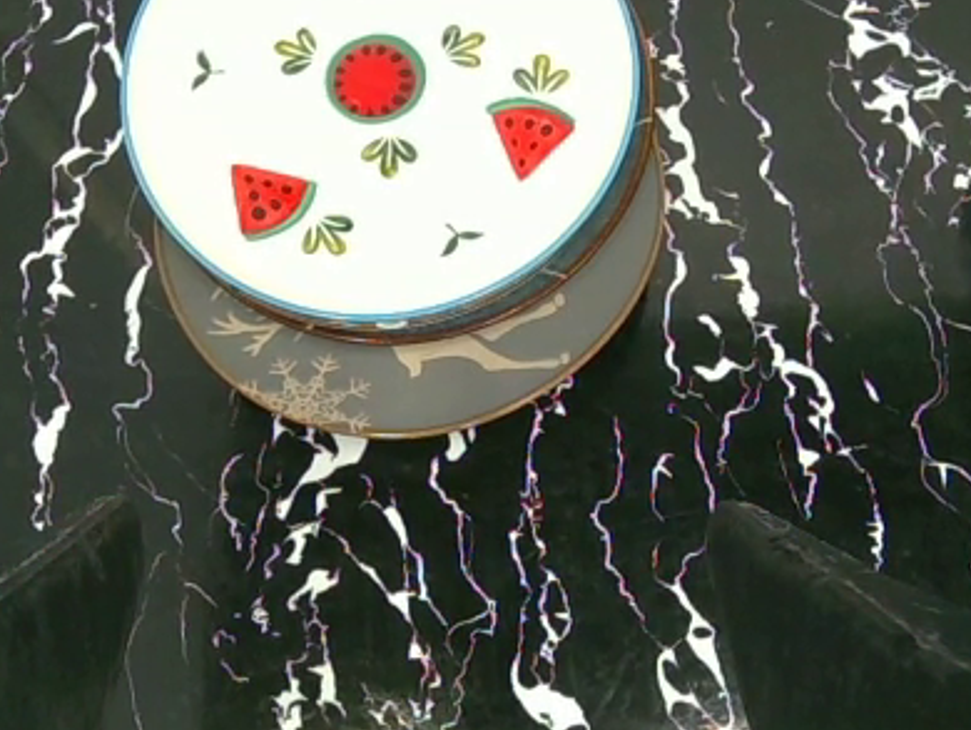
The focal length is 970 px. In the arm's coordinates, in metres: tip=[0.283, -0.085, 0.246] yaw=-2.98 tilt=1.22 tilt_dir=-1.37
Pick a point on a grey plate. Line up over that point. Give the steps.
Grey plate: pixel (387, 392)
Where the gripper would land: (490, 667)
Offset right in the picture: about -0.040 m
Offset up in the picture: about 0.103 m
Picture right, in the arm's axes = (cos(yaw), sin(yaw)) = (cos(-2.98), sin(-2.98)) = (-0.987, -0.161)
Picture up, in the arm's axes = (-sin(yaw), cos(yaw)) = (0.161, -0.987)
Move = offset right * picture right + offset up * picture up = -0.040 * (-0.987, -0.161) + 0.103 * (0.161, -0.987) = (0.056, -0.095) m
New position = tip + move = (0.283, -0.085) + (0.056, -0.095) = (0.339, -0.180) m
Length of the move = sqrt(0.056^2 + (-0.095)^2) = 0.110 m
Lined up already (within 0.02 m)? 0.110 >= 0.02, so no
